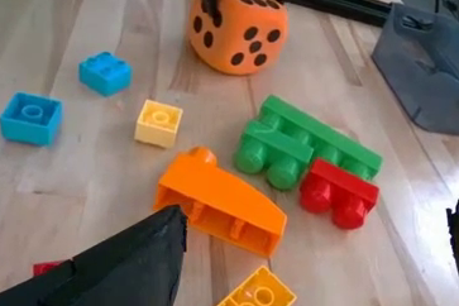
- the small yellow brick at pixel x=158, y=119 width: 0.035 meters
